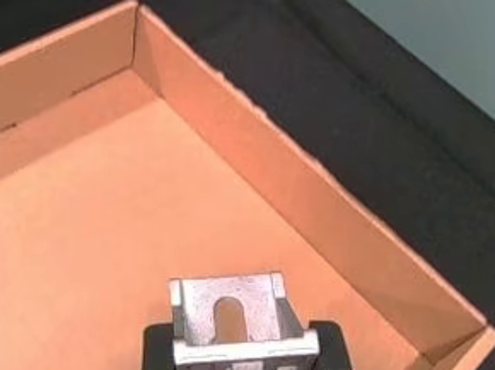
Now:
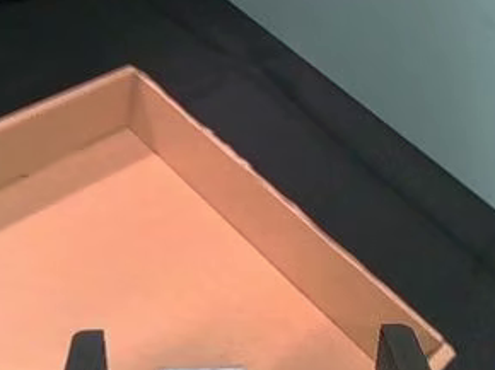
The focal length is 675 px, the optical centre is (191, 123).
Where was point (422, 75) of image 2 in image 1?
[456, 4]
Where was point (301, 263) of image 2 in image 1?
[324, 226]
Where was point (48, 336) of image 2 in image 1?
[38, 310]
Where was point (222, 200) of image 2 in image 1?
[236, 153]
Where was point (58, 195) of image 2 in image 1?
[51, 147]
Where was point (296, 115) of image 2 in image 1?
[320, 52]
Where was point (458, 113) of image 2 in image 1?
[494, 45]
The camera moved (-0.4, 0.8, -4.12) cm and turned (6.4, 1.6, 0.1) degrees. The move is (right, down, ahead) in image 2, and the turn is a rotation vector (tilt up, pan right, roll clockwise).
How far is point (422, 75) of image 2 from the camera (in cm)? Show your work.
Same point in image 1: (456, 4)
Lens distortion: small
Corrected for the turn = (456, 4) rotated by (-6.4, -1.6, -0.1) degrees = (431, 81)
Parallax in x = 431 - 422 = 9 px, too small to triangulate
Depth ≈ 71.1 cm
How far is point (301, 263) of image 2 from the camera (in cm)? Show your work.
Same point in image 1: (324, 226)
Lens distortion: small
Corrected for the turn = (324, 226) rotated by (-6.4, -1.6, -0.1) degrees = (308, 304)
Parallax in y = 304 - 263 = 41 px
Pixels from centre = 304 - 123 = 181 px
Depth = (focal length * move down - pixels from centre * move ahead) / parallax = (675 * 0.8 - 181 * (-4.12)) / 41 = (540 - (-745.72)) / 41 = 1285.72 / 41 = 31.4 cm
